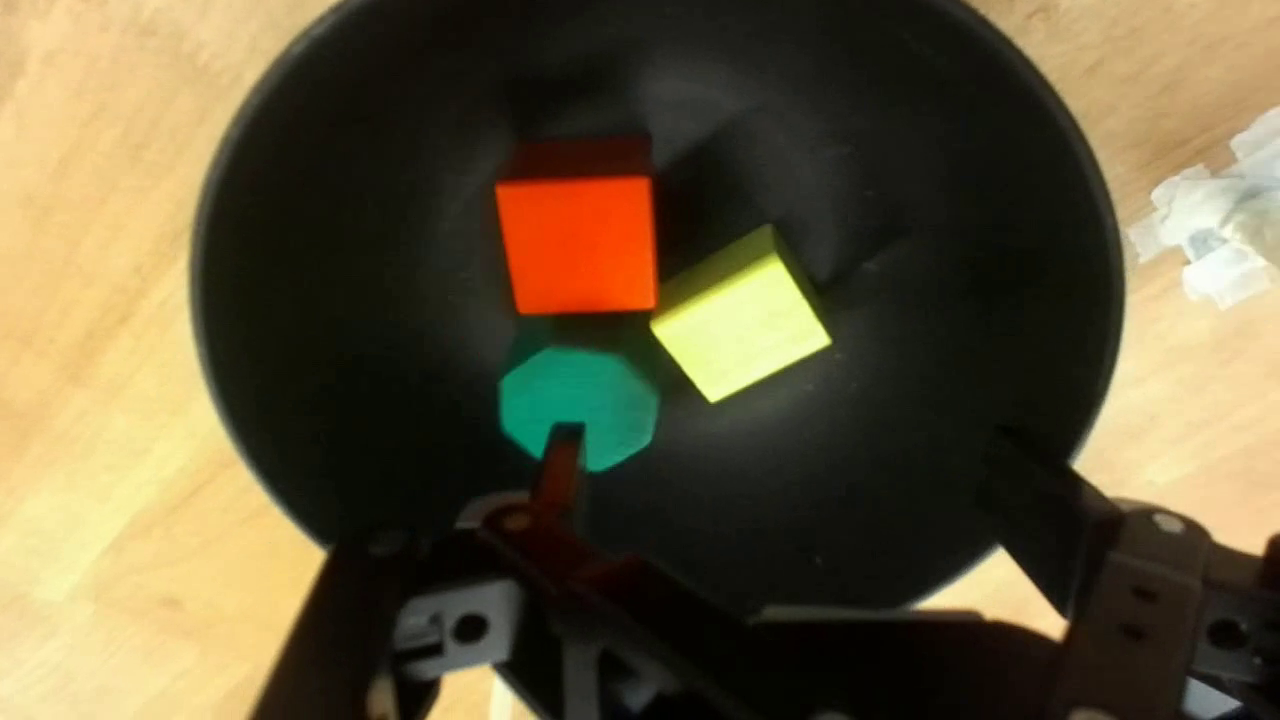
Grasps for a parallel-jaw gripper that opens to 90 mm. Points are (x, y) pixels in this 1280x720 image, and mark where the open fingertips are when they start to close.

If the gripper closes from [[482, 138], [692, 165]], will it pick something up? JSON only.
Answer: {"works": true}

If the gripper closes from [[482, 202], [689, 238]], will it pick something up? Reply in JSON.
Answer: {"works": true}

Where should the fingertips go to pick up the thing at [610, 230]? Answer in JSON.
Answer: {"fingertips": [[475, 209], [704, 202]]}

